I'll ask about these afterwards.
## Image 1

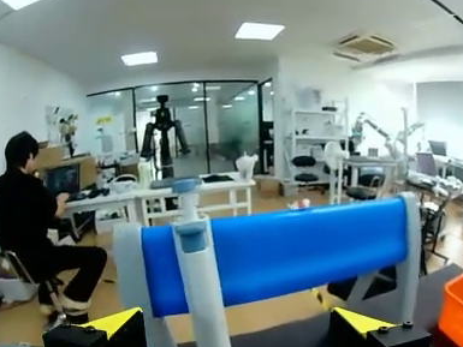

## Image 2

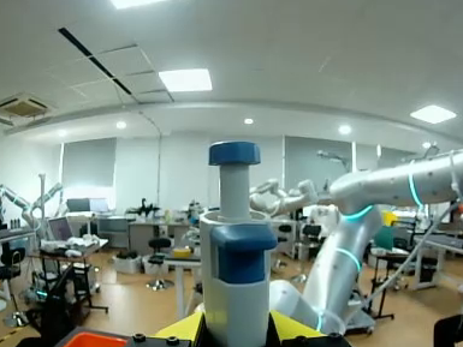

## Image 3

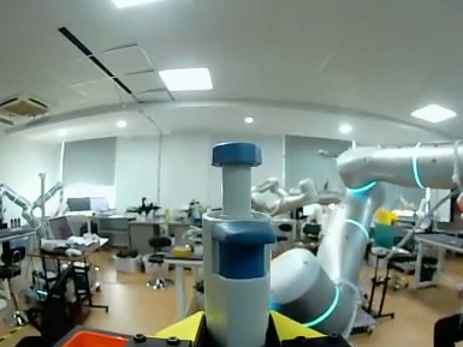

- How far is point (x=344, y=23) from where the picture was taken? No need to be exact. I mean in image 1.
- About 9 feet.
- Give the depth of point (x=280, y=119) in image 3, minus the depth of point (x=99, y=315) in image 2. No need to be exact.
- 8 feet.
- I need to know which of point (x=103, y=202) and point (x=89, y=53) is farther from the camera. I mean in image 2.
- Point (x=103, y=202).
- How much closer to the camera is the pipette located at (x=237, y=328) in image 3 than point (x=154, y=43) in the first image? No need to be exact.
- 12 feet.
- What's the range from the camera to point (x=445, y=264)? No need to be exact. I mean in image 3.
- About 11 feet.
